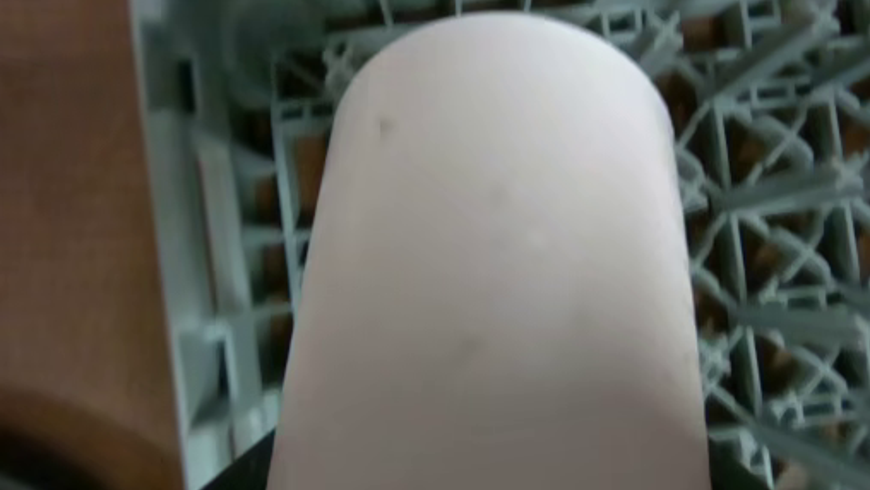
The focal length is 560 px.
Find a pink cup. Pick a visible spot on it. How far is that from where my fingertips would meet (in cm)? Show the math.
Where the fingertips would meet: at (483, 452), depth ~ 9.5 cm
Pink cup: at (490, 268), depth ~ 7.7 cm
Ahead = object depth - fingertip depth = 7.7 - 9.5 = -1.8 cm
Right of the fingertips ~ 0.1 cm
Down from the fingertips ~ -3.2 cm
Straight-line distance = sqrt(ahead**2 + right**2 + down**2) = sqrt((-1.8)**2 + 0.1**2 + (-3.2)**2) = 3.7 cm
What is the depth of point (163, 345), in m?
0.262
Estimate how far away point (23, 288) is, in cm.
26.1
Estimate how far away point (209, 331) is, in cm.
16.7
